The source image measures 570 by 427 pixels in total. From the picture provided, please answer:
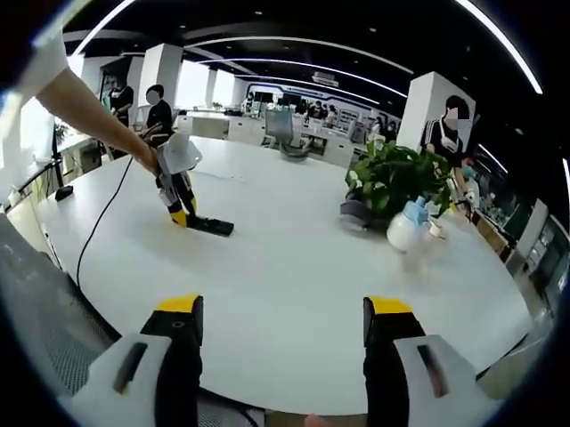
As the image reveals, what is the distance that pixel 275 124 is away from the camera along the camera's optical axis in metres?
2.484

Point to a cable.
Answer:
(93,230)

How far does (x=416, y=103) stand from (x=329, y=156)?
1941mm

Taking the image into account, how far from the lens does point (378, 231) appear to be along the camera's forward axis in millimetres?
531

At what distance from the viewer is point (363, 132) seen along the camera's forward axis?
307.0cm

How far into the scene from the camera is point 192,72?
3709 mm

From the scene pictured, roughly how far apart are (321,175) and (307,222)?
1.472 ft

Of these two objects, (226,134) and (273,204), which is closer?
(273,204)

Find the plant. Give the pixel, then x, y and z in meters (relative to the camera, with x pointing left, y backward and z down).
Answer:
(397, 182), at (-0.318, -0.449, -0.085)

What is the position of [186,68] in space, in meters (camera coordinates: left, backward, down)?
(2.647, -3.450, -3.944)

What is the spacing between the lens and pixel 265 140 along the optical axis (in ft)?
7.621

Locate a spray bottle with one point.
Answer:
(407,226)

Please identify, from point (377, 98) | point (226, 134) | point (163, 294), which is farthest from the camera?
point (377, 98)

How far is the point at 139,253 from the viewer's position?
0.285 m

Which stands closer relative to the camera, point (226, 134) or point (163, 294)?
point (163, 294)

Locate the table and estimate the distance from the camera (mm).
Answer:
(293,294), 298 mm

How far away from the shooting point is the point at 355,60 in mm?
3123

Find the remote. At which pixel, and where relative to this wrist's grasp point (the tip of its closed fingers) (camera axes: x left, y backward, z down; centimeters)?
(213, 226), offset (17.0, -27.5, -2.5)

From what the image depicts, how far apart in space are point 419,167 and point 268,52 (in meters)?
5.372

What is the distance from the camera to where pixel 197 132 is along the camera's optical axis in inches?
118.98

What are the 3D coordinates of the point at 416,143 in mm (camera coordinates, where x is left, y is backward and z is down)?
(-2082, -2246, -1090)

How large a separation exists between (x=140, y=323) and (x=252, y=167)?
0.717 meters
